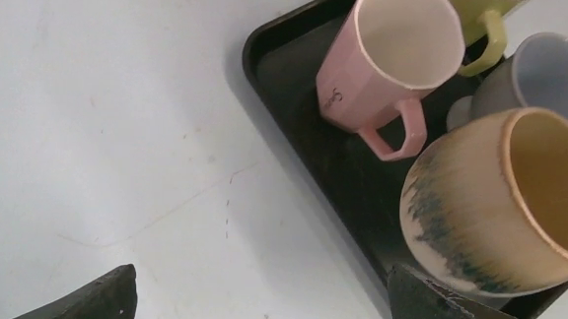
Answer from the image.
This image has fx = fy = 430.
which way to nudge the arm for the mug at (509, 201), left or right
right
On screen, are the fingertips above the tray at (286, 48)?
no
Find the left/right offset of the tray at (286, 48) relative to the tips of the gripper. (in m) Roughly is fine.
right 0.02 m
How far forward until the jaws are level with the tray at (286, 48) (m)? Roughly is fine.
~0.29 m
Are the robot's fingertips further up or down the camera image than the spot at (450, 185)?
down
